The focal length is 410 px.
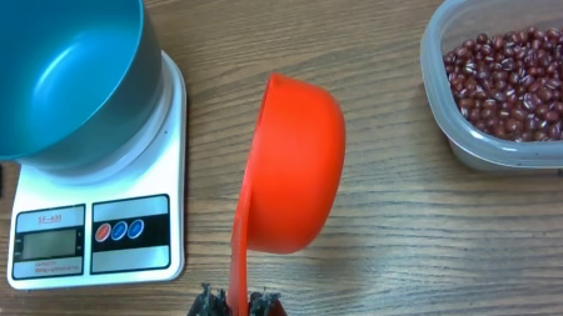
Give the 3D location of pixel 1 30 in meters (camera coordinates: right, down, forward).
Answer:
(-0.229, -0.105, 0.315)

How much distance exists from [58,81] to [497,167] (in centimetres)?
35.1

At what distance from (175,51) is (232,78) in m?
0.070

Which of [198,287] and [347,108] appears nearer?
[198,287]

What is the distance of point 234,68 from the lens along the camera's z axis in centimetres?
36.1

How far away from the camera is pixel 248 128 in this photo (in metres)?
0.335

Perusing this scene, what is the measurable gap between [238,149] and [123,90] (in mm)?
107

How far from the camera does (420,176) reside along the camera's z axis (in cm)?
29.2

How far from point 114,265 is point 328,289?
0.518 ft

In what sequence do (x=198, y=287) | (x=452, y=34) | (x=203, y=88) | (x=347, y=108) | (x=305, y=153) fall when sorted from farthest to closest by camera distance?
(x=203, y=88), (x=347, y=108), (x=198, y=287), (x=452, y=34), (x=305, y=153)

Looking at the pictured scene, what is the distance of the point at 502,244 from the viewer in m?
0.266

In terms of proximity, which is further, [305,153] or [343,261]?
[343,261]

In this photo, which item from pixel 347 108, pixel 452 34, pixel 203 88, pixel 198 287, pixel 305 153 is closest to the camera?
pixel 305 153

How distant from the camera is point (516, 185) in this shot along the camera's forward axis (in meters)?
0.278

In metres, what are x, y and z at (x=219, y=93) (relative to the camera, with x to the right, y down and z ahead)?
(-0.055, -0.057, 0.354)

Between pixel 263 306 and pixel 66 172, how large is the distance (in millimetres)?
267

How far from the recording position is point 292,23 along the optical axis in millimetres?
369

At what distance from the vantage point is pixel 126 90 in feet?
0.837

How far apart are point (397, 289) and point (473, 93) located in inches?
5.20

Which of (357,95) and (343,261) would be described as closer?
(343,261)

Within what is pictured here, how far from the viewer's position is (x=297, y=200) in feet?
0.386

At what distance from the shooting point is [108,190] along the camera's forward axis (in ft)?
1.022

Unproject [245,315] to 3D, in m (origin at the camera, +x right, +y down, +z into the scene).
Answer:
(-0.007, 0.031, 0.080)
